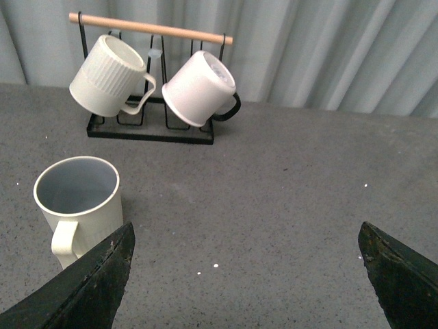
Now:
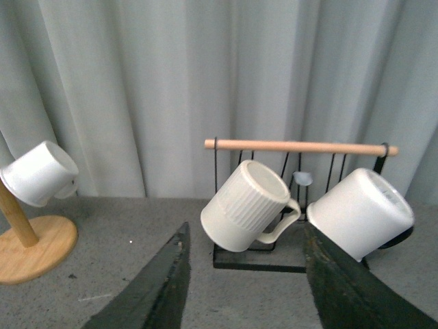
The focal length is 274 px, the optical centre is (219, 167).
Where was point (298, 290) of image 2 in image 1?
[157, 152]
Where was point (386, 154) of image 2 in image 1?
[223, 43]
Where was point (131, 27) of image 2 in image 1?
out of view
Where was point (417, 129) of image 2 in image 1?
[267, 37]
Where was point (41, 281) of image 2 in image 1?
out of view
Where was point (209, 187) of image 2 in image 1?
hidden
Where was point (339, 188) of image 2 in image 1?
[185, 65]
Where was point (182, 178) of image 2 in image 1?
[63, 66]
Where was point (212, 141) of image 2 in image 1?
[76, 15]
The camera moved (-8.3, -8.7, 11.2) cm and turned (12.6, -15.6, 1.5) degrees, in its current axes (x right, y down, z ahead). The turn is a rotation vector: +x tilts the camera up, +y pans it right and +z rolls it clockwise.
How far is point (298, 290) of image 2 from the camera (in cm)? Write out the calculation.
In image 1: (157, 152)
Lens distortion: small
Without the rotation = (157, 152) rotated by (-12.6, 15.6, -1.5) degrees = (233, 213)
Parallax in y = 213 - 290 = -77 px
Pixels from centre = 213 - 167 = 46 px
Depth = (focal length * move down - pixels from centre * move ahead) / parallax = (274 * (-8.7) - 46 * 11.2) / (-77) = (-2383.8 - 515.2) / (-77) = -2899 / (-77) = 37.6 cm
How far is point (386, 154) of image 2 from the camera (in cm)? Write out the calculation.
In image 1: (223, 43)
Lens distortion: small
Without the rotation = (223, 43) rotated by (-12.6, 15.6, -1.5) degrees = (295, 106)
Parallax in x = 295 - 386 = -91 px
Pixels from centre = 295 - 219 = 76 px
Depth = (focal length * move right - pixels from centre * move ahead) / parallax = (274 * (-8.3) - 76 * 11.2) / (-91) = (-2274.2 - 851.2) / (-91) = -3125.4 / (-91) = 34.3 cm
